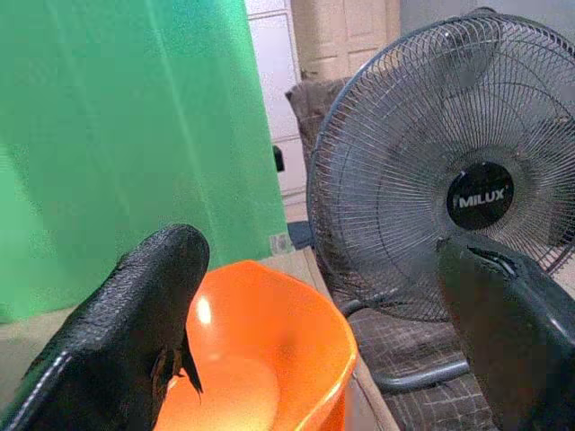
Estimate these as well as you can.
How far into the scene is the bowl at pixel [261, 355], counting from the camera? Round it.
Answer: It's 28 cm away.
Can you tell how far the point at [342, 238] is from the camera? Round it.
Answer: 53 cm or so.
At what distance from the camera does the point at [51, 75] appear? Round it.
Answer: That's 33 cm.
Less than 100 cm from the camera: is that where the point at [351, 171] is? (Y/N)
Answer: Y.
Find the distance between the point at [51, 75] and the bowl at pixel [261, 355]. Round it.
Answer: The distance is about 31 cm.
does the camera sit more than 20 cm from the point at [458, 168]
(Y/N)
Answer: Y.
